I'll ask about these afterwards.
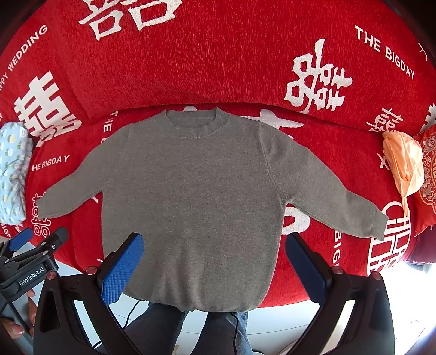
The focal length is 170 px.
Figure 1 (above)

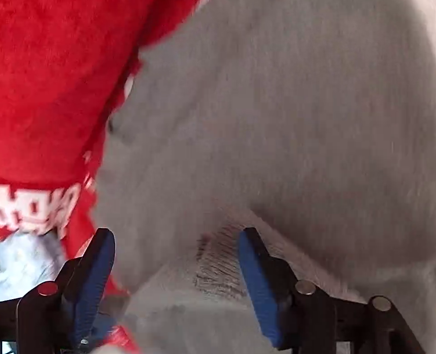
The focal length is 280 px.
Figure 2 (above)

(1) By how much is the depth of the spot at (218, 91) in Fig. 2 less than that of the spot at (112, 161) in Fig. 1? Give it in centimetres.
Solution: 20.5 cm.
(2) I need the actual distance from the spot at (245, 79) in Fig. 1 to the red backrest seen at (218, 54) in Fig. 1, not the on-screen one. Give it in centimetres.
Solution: 7.8 cm.
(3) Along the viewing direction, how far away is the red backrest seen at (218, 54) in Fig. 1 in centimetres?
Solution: 25.3 cm.
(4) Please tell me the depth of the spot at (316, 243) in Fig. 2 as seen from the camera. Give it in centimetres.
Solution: 14.2 cm.
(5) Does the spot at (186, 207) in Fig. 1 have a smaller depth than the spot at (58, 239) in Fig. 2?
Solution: Yes.
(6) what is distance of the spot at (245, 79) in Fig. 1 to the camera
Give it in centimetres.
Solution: 29.8 cm.
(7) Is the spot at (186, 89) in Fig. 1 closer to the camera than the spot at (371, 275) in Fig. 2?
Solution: No.
